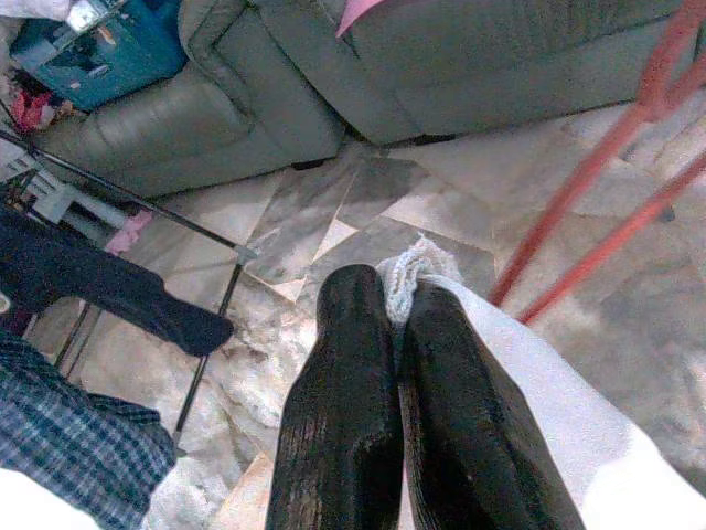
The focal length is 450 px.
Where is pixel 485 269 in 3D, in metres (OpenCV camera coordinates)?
(0.256, 0.013, 0.896)

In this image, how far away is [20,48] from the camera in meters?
1.203

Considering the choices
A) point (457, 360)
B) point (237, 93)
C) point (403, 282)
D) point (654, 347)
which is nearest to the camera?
point (457, 360)

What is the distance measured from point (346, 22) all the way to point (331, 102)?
0.948 ft

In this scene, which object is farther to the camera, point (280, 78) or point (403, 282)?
point (280, 78)

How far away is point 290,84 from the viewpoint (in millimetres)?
1072

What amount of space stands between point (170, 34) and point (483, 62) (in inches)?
29.02

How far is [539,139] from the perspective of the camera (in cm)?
98.7

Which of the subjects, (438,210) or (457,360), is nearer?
(457,360)

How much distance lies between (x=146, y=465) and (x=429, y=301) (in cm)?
55.9

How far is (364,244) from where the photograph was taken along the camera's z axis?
110.2 cm

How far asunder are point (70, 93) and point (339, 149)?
2.826 feet

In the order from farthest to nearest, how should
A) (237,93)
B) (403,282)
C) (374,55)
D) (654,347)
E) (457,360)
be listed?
1. (237,93)
2. (374,55)
3. (654,347)
4. (403,282)
5. (457,360)

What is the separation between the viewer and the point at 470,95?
0.936 metres

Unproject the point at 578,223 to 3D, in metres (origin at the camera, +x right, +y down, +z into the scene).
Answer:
(0.420, -0.076, 0.849)

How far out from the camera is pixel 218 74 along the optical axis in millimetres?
1065

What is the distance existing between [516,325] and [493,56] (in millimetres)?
845

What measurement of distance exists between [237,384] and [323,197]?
558 millimetres

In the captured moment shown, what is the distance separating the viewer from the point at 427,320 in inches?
2.93

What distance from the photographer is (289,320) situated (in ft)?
3.617

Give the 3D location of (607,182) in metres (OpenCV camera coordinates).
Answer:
(0.483, -0.157, 0.863)

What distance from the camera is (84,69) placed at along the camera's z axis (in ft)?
4.056

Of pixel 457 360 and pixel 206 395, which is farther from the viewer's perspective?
pixel 206 395
